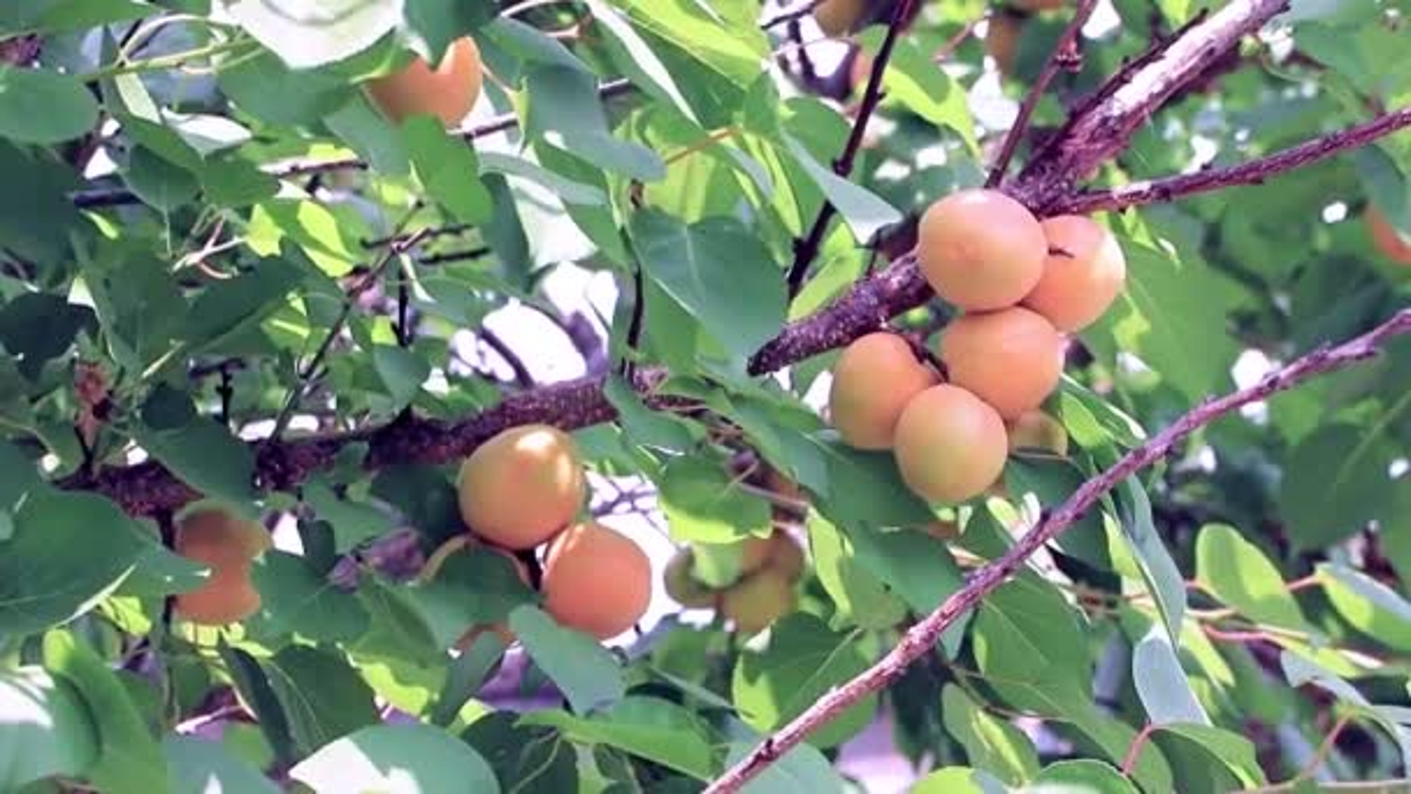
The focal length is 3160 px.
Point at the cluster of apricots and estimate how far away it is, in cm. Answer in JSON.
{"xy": [978, 344], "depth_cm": 106.4}
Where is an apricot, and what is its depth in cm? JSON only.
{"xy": [980, 249], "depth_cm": 104.2}
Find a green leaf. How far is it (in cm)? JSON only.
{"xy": [641, 732], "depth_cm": 94.3}
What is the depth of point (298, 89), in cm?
94.3
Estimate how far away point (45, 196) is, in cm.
106.7
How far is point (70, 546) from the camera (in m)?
0.945
